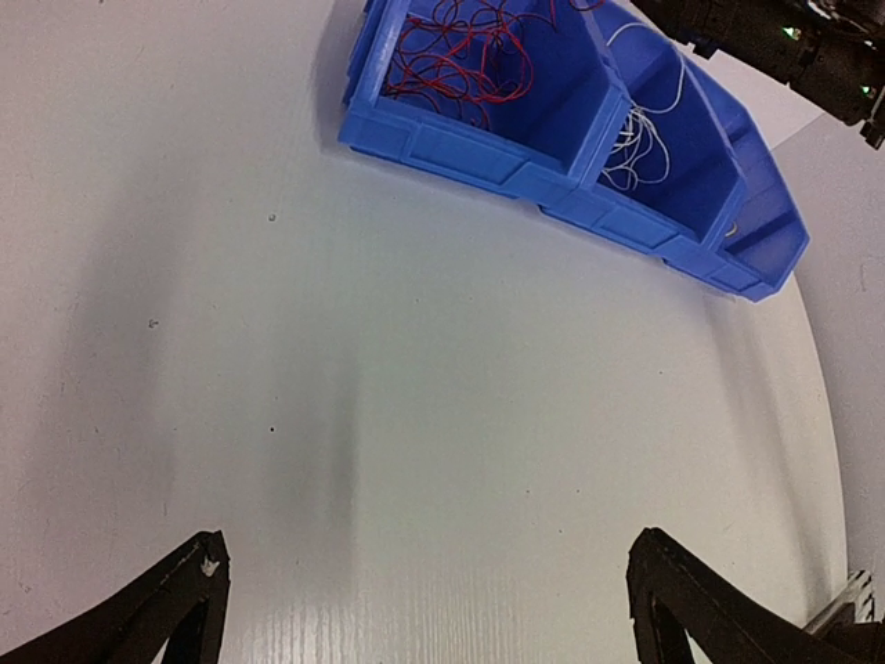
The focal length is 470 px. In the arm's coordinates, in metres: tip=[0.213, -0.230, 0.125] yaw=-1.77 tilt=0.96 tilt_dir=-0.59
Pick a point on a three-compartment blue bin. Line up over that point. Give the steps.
Three-compartment blue bin: at (723, 222)
Spot straight below the gripper: (297, 539)
Offset right in the picture ≈ 0.294 m
Offset up in the picture ≈ 0.224 m
Picture right, in the arm's axes = (cos(yaw), sin(yaw)) = (cos(-1.77), sin(-1.77)) = (-0.198, -0.980)
Picture up, in the arm's axes = (-sin(yaw), cos(yaw)) = (0.980, -0.198)
Move = offset right × picture right + offset up × picture up = 0.294 × (-0.198, -0.980) + 0.224 × (0.980, -0.198) = (0.161, -0.332) m
New position = tip + move = (0.213, -0.230) + (0.161, -0.332) = (0.374, -0.562) m
Length of the move = √(0.161² + (-0.332)²) = 0.369 m
Already lined up (within 0.02 m)? 0.369 ≥ 0.02, so no
